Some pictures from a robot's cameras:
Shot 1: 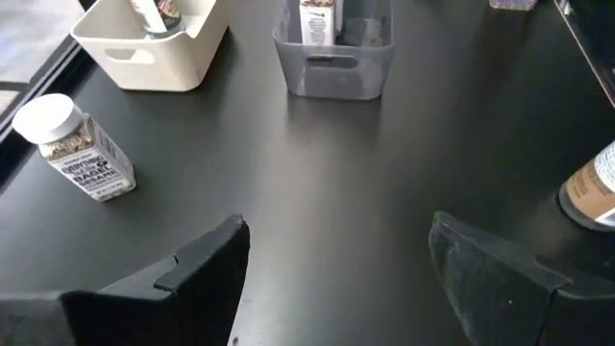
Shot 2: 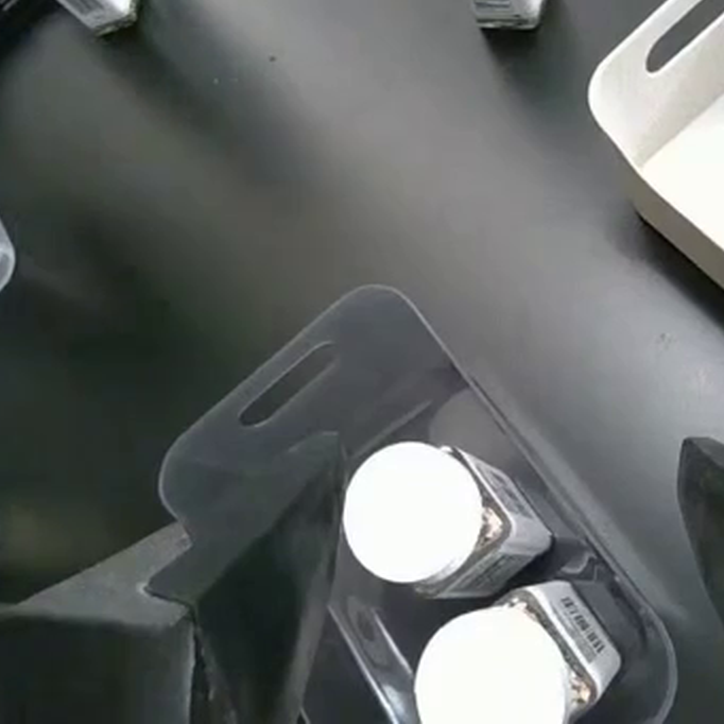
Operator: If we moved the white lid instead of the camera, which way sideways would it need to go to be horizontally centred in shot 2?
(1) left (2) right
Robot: 1
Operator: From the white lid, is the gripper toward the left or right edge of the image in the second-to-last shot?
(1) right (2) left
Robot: 1
